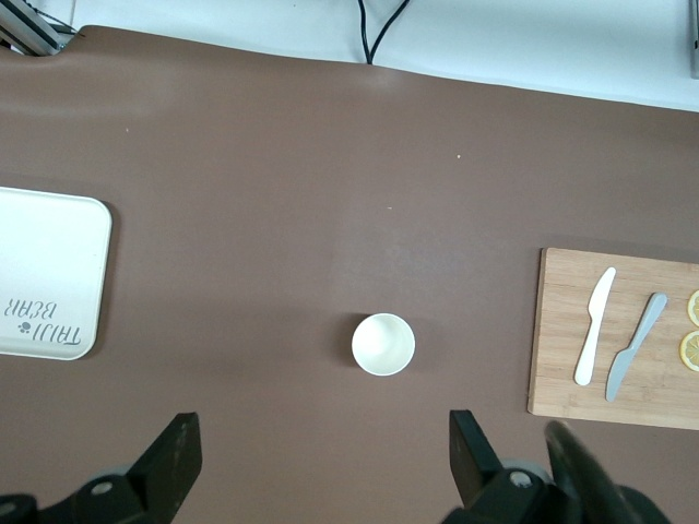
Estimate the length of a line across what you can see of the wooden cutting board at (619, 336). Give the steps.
Physical size ≈ 23.4 cm
Edge pixels: (612, 420), (627, 256)
Size in pixels = sqrt((627 - 612)^2 + (420 - 256)^2) = 165 px
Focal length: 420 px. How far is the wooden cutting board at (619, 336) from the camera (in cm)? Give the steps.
Depth = focal length * physical size / size in pixels = 420 * 23.4 / 165 = 59.6 cm
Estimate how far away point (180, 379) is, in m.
0.575
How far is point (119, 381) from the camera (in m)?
0.571
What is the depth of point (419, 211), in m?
0.603
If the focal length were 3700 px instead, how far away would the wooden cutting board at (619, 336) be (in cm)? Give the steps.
Depth = focal length * physical size / size in pixels = 3700 * 23.4 / 165 = 524.7 cm
